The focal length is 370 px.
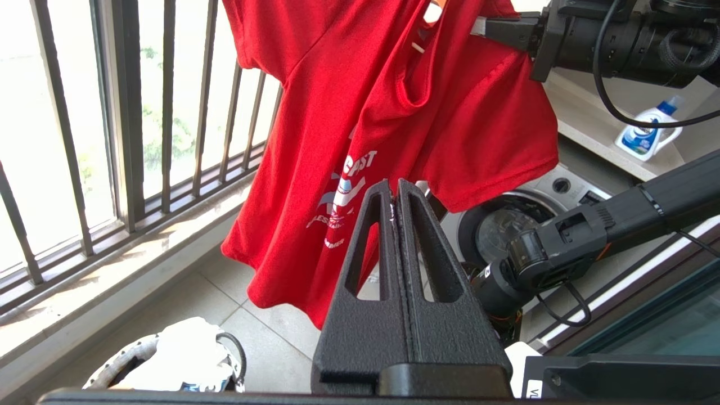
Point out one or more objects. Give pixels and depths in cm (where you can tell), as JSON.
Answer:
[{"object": "garment", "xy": [382, 112]}, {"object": "washing machine", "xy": [557, 185], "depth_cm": 135.2}]

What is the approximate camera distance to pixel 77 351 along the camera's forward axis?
110.5 centimetres

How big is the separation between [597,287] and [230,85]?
1658 mm

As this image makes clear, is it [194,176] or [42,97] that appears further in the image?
[194,176]

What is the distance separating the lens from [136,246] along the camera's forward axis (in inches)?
46.14

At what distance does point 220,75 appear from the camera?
3.621 feet

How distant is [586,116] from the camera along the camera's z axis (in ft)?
4.610

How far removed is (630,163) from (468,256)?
0.654m

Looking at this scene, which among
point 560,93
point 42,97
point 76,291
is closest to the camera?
point 42,97

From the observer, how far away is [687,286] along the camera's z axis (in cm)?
124.7

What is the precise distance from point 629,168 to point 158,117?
147.9 cm

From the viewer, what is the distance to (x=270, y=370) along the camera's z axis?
4.216 ft

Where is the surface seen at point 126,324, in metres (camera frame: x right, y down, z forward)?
(-0.790, 0.407, 1.253)

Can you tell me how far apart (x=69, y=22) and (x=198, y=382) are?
829mm

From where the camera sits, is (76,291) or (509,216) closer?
(76,291)

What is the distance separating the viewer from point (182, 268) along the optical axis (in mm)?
1372

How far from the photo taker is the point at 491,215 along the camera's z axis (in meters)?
1.526

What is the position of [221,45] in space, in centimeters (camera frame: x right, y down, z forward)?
(-39.0, -45.8, 105.0)
